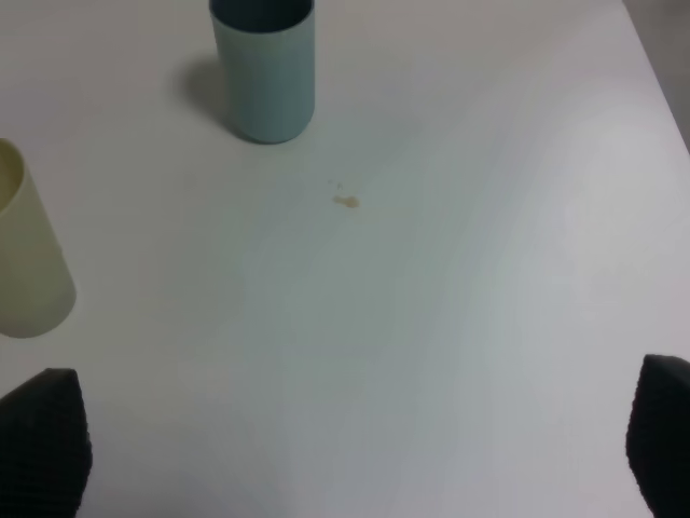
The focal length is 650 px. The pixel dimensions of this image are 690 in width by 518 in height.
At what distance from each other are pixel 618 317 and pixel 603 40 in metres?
0.30

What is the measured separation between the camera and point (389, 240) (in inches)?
17.49

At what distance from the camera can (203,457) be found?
34.7 centimetres

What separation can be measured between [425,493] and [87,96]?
0.39 m

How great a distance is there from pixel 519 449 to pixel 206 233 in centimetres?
23.7

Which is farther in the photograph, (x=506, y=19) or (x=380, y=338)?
(x=506, y=19)

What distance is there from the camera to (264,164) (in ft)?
1.58

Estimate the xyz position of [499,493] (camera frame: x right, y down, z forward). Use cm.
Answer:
(7.9, 12.1, 34.3)

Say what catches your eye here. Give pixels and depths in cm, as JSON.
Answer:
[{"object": "teal tumbler", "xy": [261, 70], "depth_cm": 43.2}]

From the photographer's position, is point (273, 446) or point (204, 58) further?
point (204, 58)

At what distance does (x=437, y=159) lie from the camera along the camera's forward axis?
19.49 inches

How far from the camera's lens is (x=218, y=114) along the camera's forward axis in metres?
0.51

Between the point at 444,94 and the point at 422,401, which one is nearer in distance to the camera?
the point at 422,401

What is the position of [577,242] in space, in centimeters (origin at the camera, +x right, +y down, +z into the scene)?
(15.7, -1.2, 45.2)

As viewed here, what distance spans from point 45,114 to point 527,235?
367mm

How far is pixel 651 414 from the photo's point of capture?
116mm

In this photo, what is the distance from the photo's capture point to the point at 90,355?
380mm

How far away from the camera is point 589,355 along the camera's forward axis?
397mm
